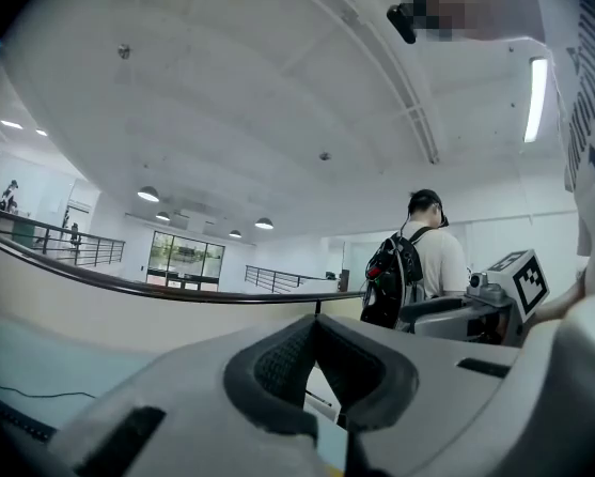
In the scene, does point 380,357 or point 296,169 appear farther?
point 296,169

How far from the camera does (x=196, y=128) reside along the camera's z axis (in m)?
2.708

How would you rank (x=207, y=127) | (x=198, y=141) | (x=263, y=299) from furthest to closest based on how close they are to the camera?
(x=198, y=141) > (x=207, y=127) > (x=263, y=299)

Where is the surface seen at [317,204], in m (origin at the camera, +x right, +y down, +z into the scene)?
(0.602, -1.015, 4.702)

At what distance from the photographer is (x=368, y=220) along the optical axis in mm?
3432

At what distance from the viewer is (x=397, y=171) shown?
3.027m

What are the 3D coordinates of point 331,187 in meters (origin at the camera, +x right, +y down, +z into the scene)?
(0.976, -1.475, 4.421)

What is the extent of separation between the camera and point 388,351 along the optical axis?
5.3 centimetres

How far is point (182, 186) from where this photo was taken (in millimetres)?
4827

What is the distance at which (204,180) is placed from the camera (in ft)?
15.084

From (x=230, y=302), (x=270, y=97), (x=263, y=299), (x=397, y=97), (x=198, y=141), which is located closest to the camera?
(x=230, y=302)

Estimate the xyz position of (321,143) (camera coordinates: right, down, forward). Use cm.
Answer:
(45.9, -195.8, 298.1)

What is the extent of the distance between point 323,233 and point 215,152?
11.473 feet

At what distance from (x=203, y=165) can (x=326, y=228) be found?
12.572ft

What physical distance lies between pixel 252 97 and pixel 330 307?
10.382 feet

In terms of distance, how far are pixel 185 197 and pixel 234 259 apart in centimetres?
323.6

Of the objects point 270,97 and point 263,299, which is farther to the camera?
point 270,97

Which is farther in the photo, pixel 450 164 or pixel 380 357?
pixel 450 164

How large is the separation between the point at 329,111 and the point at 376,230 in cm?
254.9

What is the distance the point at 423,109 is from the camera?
4.681 ft

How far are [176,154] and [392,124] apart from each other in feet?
16.219

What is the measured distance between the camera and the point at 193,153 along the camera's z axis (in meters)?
3.424

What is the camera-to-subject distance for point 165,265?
5.694m
